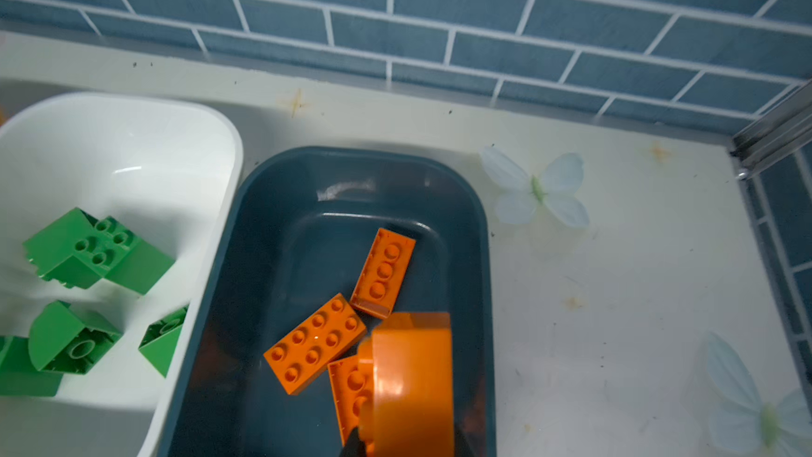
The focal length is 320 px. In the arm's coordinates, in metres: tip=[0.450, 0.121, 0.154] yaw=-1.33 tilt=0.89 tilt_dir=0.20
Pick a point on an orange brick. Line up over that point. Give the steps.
Orange brick: at (408, 395)
Going straight down, the gripper lands at: (399, 441)
Gap right in the image ~ 0.001 m
Gap up in the image ~ 0.010 m
Image right, in the arm's axes = (cos(yaw), sin(yaw)) = (cos(-1.33), sin(-1.33)) = (0.238, -0.971)
Image up, in the arm's axes = (-sin(yaw), cos(yaw)) = (0.971, 0.238)
Move = gap right * image right + gap up * image up = 0.001 * (0.238, -0.971) + 0.010 * (0.971, 0.238) = (0.010, 0.001) m
New position = tip + move = (0.450, 0.121) + (0.010, 0.001) = (0.460, 0.122) m
Distance to move = sqrt(0.010**2 + 0.001**2) = 0.010 m
Lined up before the move (within 0.02 m)? 0.010 < 0.02, so yes
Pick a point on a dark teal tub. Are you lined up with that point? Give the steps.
Dark teal tub: at (480, 240)
Going straight down, the gripper lands at: (399, 441)
Gap right in the image ~ 0.057 m
Gap up in the image ~ 0.101 m
Image right, in the arm's axes = (cos(yaw), sin(yaw)) = (cos(-1.33), sin(-1.33)) = (0.238, -0.971)
Image up, in the arm's axes = (-sin(yaw), cos(yaw)) = (0.971, 0.238)
Move = gap right * image right + gap up * image up = 0.057 * (0.238, -0.971) + 0.101 * (0.971, 0.238) = (0.112, -0.031) m
New position = tip + move = (0.450, 0.121) + (0.112, -0.031) = (0.562, 0.090) m
Distance to move = sqrt(0.112**2 + (-0.031)**2) = 0.116 m
Lined up (within 0.02 m)? 0.116 >= 0.02, so no
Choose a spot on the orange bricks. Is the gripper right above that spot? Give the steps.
Orange bricks: at (316, 345)
Going straight down, the gripper lands at: (399, 441)
Gap right in the image ~ -0.051 m
Gap up in the image ~ 0.047 m
Image right, in the arm's axes = (cos(yaw), sin(yaw)) = (cos(-1.33), sin(-1.33)) = (0.238, -0.971)
Image up, in the arm's axes = (-sin(yaw), cos(yaw)) = (0.971, 0.238)
Move = gap right * image right + gap up * image up = -0.051 * (0.238, -0.971) + 0.047 * (0.971, 0.238) = (0.033, 0.061) m
New position = tip + move = (0.450, 0.121) + (0.033, 0.061) = (0.483, 0.182) m
Distance to move = sqrt(0.033**2 + 0.061**2) = 0.069 m
Lined up (within 0.02 m)? 0.069 >= 0.02, so no
